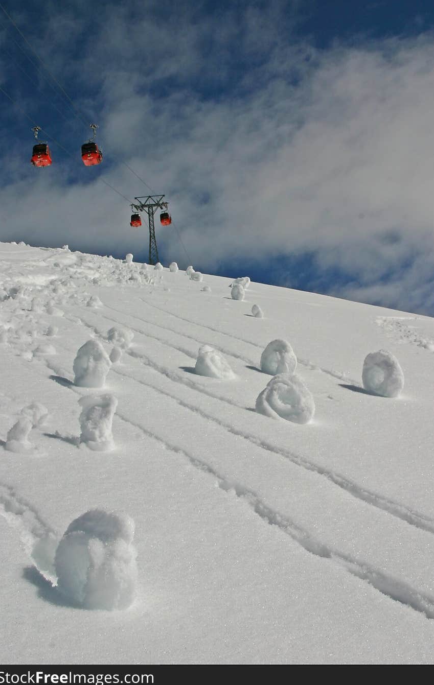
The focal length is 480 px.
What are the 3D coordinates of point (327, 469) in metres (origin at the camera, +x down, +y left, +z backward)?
(0.69, -0.60, -2.63)

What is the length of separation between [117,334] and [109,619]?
3708 millimetres

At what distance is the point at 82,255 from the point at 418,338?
284 inches

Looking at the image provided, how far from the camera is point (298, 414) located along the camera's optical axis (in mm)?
3320

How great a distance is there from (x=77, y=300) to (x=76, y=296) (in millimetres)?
218

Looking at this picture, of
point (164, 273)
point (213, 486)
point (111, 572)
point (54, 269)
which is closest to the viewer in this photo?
point (111, 572)

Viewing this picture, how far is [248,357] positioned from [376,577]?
10.9ft

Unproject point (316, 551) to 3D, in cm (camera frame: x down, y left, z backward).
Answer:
(83, -40, -192)

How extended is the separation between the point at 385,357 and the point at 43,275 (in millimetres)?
6235

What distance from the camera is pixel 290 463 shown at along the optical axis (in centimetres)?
269

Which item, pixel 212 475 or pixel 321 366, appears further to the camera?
pixel 321 366

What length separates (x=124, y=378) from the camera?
3.98 metres

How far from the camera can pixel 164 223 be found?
18.4 metres

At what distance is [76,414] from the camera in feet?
10.2

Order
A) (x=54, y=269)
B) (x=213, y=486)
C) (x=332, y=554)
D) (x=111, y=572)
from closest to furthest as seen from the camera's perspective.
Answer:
(x=111, y=572) → (x=332, y=554) → (x=213, y=486) → (x=54, y=269)

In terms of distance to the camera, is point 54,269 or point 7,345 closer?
point 7,345

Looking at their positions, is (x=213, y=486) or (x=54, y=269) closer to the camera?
(x=213, y=486)

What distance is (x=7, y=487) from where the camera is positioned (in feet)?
6.93

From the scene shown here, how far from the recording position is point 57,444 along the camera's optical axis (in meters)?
2.60

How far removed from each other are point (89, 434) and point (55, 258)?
8214mm

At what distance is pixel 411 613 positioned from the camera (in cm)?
163

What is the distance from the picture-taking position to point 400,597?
1.72 metres

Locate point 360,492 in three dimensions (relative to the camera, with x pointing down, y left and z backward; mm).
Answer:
(752, -719, -2428)
